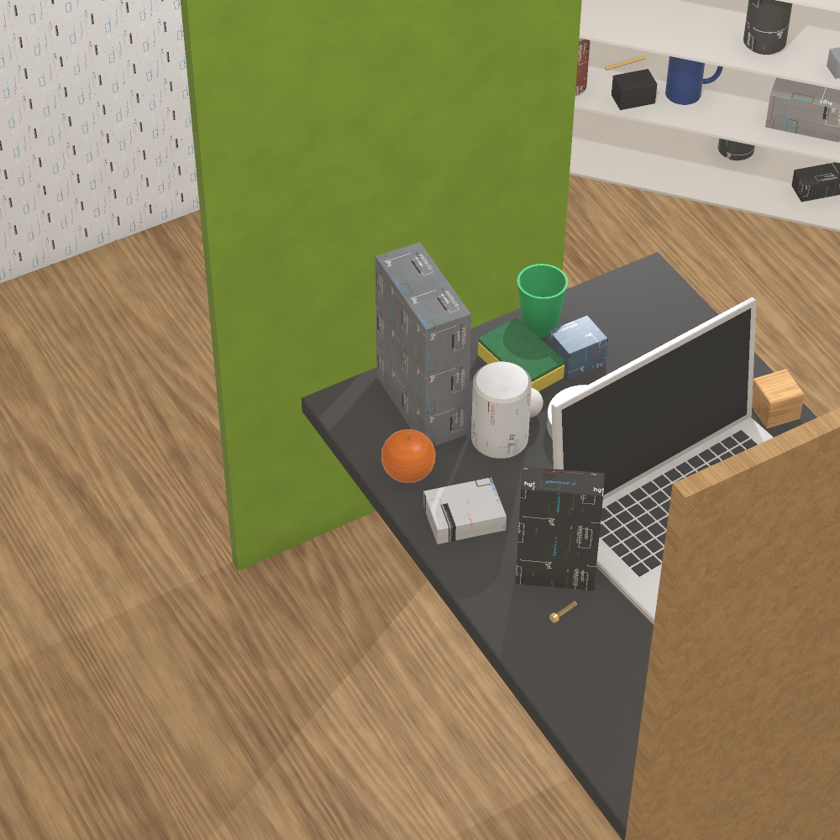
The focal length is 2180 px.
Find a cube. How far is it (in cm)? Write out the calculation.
Position in the image: (777, 398)
Edges: (752, 405), (801, 391)
Apparent size = √((801 - 752)² + (405 - 391)²) = 51 px
Real size ≈ 6.8 cm
Depth = focal length × real size / apparent size = 2180 × 6.8 / 51 = 290.7 cm
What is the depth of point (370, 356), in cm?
328.9
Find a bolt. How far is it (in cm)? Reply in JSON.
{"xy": [564, 611], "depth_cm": 262.9}
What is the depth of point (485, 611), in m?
2.64
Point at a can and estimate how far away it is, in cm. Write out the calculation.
Position in the image: (501, 409)
Edges: (498, 458), (503, 362)
Apparent size = √((503 - 498)² + (458 - 362)²) = 96 px
Real size ≈ 12.5 cm
Depth = focal length × real size / apparent size = 2180 × 12.5 / 96 = 283.9 cm
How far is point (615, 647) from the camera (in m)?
2.60
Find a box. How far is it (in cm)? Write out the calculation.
Position in the image: (464, 511)
Edges: (427, 518), (501, 503)
Apparent size = √((501 - 427)² + (518 - 503)²) = 76 px
Real size ≈ 9.4 cm
Depth = focal length × real size / apparent size = 2180 × 9.4 / 76 = 269.6 cm
